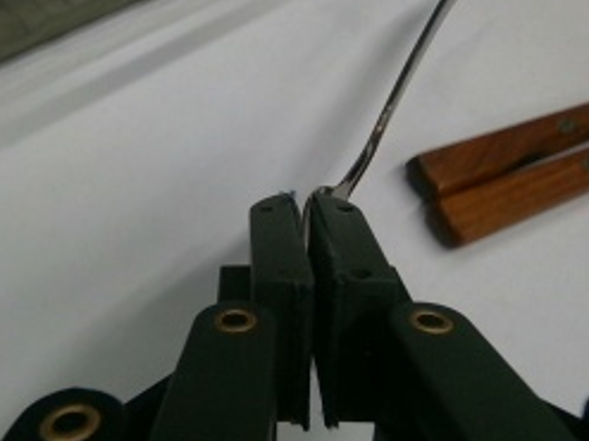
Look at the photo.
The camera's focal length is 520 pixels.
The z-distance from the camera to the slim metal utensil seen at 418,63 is 20.7 cm.
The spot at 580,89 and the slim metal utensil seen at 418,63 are 6.8 cm apart.
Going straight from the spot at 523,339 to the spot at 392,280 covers 9.6 cm.
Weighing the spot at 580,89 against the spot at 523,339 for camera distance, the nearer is the spot at 523,339.
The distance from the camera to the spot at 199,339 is 6.7 cm.
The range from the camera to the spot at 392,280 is 7.9 cm.
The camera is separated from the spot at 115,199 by 15.5 cm.
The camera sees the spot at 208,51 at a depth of 19.2 cm.
